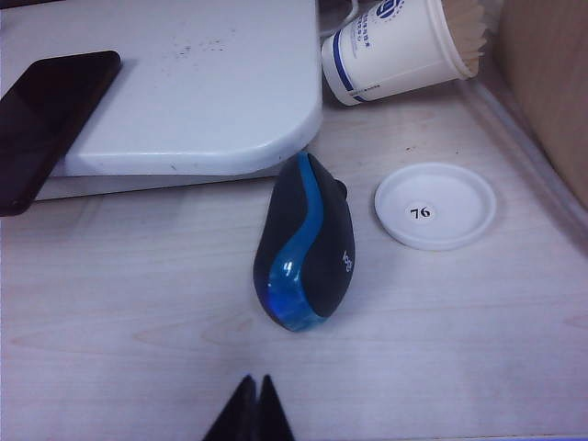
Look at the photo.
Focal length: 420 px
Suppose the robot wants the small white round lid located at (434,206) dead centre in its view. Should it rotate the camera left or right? right
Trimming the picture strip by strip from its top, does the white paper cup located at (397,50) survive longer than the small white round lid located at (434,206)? no
